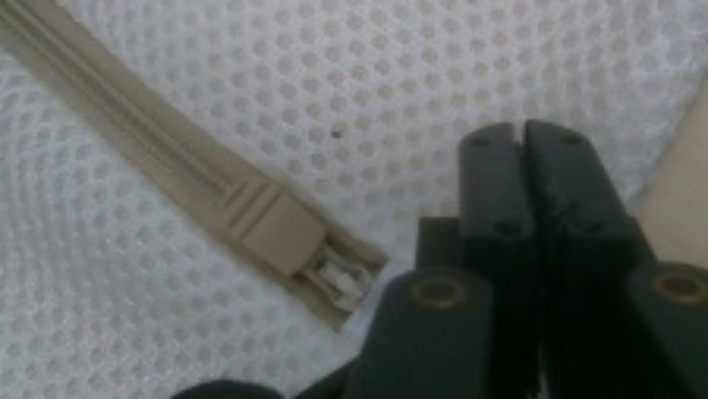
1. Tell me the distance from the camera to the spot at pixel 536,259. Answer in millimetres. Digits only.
71
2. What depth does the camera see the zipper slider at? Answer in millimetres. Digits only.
104
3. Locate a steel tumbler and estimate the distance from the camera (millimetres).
Not in view
